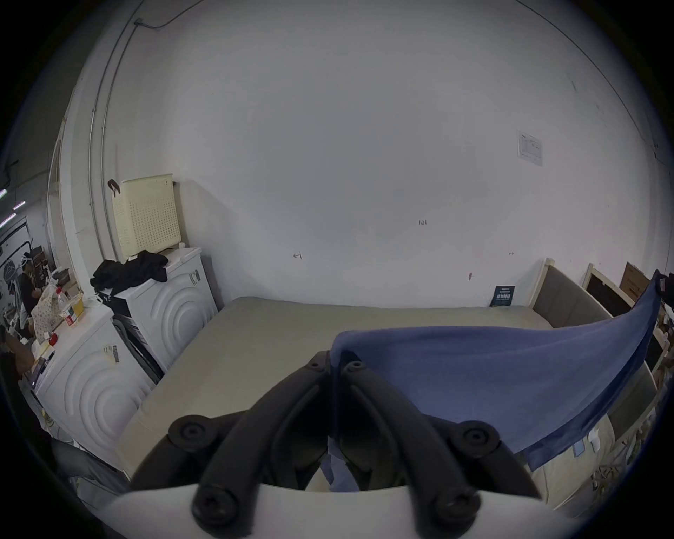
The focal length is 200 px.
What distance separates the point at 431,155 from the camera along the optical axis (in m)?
0.759

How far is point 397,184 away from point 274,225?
0.649 m

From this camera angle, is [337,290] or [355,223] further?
[337,290]

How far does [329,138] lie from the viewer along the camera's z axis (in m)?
0.791

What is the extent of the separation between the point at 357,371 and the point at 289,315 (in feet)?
3.179

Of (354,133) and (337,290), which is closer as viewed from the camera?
(354,133)

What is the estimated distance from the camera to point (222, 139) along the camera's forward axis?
32.41 inches

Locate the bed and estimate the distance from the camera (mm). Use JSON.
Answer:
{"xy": [277, 327], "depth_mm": 903}

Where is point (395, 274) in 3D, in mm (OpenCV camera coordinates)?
(308, 24, 1029)

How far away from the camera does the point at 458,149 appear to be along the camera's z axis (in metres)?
0.719

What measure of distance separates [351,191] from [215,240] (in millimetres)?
877

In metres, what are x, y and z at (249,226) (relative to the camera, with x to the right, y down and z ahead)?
(-0.490, -0.247, 1.024)

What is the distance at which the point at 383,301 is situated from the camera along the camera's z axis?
110.2 centimetres

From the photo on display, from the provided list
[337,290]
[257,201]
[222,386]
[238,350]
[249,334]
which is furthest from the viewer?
[337,290]

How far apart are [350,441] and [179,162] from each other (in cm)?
153.0

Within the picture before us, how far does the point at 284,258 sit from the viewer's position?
107.6 cm

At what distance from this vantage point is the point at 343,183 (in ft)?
2.865

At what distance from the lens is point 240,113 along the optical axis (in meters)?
0.757
